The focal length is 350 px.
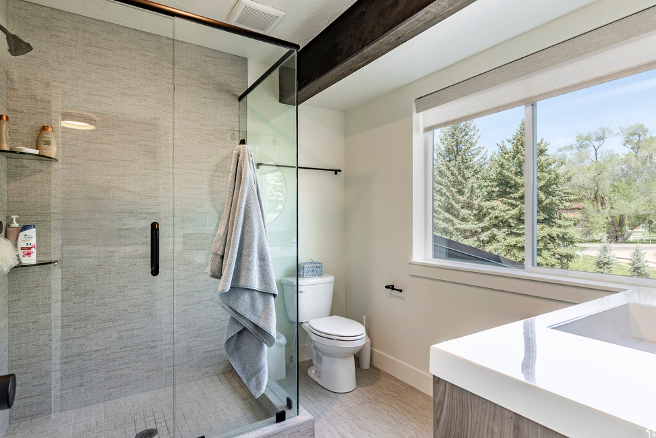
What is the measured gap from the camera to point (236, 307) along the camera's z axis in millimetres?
1683

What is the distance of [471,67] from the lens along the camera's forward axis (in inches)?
87.3

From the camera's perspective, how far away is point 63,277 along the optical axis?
1.41 metres

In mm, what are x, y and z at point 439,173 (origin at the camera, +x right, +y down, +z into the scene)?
(845, -340, 2631)

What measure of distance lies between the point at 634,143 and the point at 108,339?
2543mm

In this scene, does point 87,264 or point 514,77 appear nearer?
point 87,264

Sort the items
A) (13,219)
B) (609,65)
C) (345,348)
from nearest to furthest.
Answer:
1. (13,219)
2. (609,65)
3. (345,348)

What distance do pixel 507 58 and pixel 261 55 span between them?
140cm

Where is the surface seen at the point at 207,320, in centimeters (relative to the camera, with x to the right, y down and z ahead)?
(-57, 48, 165)

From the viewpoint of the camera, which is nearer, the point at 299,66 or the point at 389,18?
the point at 389,18

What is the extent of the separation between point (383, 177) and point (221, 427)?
2.04 m

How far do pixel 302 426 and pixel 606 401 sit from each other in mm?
1686

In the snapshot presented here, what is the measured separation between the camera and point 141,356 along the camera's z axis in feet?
5.00

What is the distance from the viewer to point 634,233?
1665 mm

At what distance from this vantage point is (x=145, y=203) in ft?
5.06

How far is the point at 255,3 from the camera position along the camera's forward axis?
6.02 feet

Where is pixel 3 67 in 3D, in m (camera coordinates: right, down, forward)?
(-1.19, -0.56, 1.30)

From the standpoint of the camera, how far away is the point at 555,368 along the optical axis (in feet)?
2.03

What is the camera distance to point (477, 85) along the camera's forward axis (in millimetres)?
2184

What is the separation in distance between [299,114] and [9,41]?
2.04 metres

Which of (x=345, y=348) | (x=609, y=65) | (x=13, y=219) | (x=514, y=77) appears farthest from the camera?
(x=345, y=348)

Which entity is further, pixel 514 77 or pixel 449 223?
pixel 449 223

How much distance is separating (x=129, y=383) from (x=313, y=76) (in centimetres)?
195
